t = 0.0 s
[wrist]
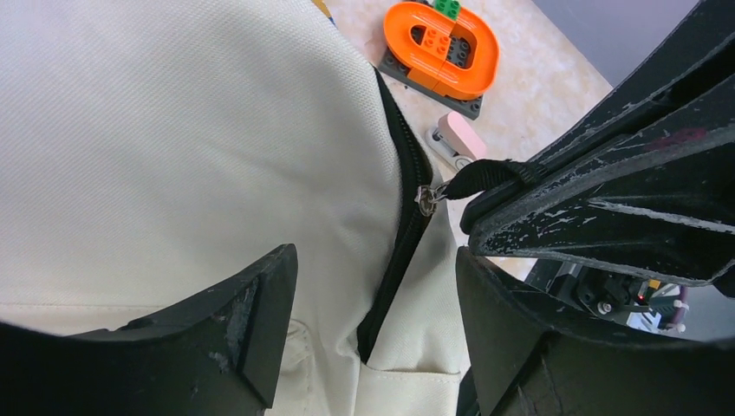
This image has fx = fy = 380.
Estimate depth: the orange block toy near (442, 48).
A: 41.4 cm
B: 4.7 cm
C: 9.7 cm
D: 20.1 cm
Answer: A
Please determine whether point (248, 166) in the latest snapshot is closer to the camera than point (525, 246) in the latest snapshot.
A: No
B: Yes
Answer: A
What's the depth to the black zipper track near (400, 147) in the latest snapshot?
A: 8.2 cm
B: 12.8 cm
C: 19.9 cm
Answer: B
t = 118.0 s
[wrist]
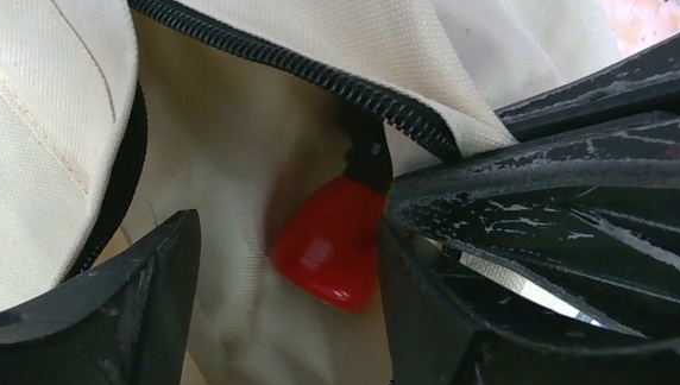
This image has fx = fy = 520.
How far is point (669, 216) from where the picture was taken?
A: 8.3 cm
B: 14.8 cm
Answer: A
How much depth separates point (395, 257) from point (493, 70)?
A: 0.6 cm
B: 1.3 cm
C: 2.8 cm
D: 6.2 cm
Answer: D
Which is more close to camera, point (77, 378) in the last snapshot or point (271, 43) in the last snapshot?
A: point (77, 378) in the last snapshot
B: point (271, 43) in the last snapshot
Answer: A
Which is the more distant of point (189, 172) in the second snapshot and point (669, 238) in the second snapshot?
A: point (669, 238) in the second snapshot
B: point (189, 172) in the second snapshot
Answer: B
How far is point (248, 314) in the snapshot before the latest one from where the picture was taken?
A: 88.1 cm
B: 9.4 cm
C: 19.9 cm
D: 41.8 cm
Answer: B
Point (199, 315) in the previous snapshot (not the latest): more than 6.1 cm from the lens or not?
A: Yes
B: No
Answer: A
